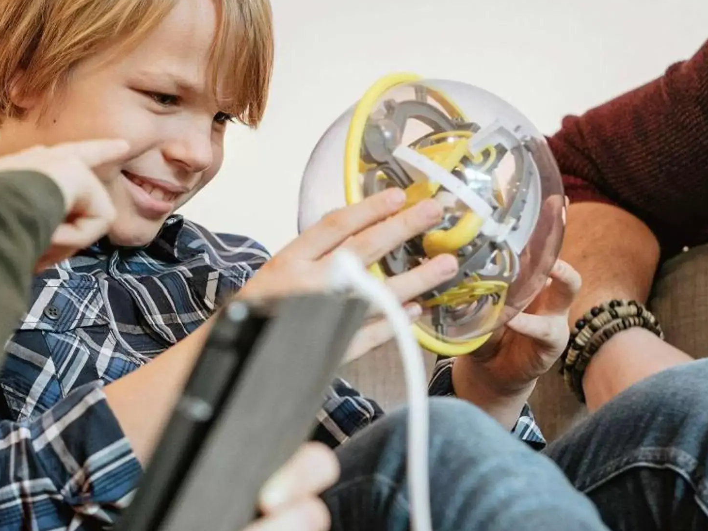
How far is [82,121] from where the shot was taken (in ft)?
4.11

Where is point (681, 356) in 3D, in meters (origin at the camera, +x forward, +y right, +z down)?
(1.49, 0.35, 0.10)

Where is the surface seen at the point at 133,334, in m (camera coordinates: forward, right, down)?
(1.28, -0.21, 0.07)

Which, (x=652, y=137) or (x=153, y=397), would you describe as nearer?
(x=153, y=397)

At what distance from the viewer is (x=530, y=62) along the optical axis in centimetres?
230

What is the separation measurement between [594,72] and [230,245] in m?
1.00

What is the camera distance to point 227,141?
229 cm

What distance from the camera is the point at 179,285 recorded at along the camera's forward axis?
4.43ft

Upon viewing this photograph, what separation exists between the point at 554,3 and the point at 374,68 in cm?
31

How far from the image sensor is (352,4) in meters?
2.31

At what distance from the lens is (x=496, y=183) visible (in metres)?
1.05

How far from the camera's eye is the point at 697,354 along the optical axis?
1.65 meters

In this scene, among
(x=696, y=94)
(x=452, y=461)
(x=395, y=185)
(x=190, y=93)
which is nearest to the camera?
(x=452, y=461)

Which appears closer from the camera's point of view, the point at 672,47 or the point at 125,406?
the point at 125,406

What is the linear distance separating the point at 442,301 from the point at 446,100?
0.51 ft

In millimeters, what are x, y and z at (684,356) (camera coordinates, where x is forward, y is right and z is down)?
(1510, 353, 98)

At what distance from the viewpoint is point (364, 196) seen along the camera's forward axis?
3.43 ft

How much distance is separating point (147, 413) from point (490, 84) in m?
1.44

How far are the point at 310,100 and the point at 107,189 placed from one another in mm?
1094

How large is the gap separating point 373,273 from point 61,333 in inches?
13.7

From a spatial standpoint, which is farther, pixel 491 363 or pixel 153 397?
pixel 491 363

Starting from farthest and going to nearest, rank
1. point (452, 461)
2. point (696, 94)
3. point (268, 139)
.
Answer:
point (268, 139)
point (696, 94)
point (452, 461)

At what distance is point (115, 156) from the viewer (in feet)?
2.79
